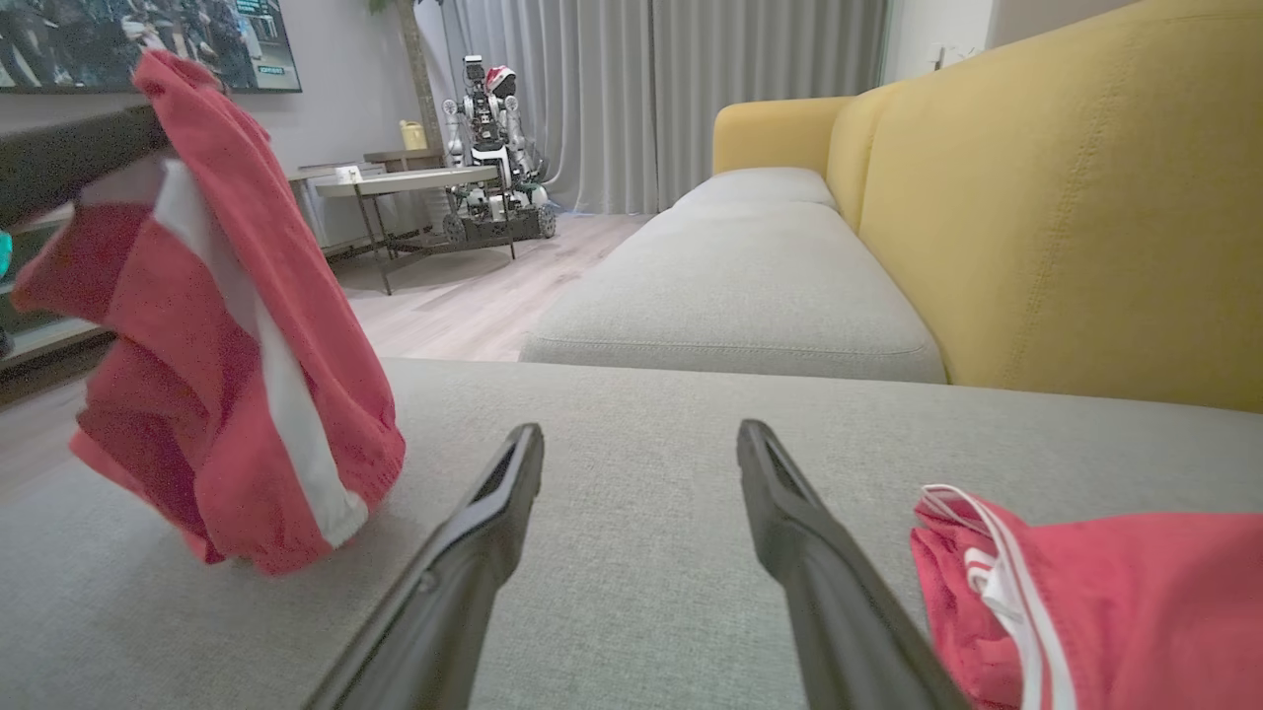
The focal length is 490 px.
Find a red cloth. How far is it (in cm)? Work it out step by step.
Location: (239, 415)
Endpoints: (112, 175), (304, 564)
Apparent size = sqrt((304 - 112)^2 + (564 - 175)^2) = 434 px
Actual size: about 17.4 cm
Depth = focal length * actual size / apparent size = 490 * 17.4 / 434 = 19.6 cm
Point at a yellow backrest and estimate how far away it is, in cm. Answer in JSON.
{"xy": [1063, 213], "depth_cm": 42.9}
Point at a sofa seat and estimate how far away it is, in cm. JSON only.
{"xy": [743, 289], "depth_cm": 69.0}
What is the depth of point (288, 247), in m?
0.199
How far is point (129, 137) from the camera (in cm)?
16.9
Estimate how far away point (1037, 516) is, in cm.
25.2
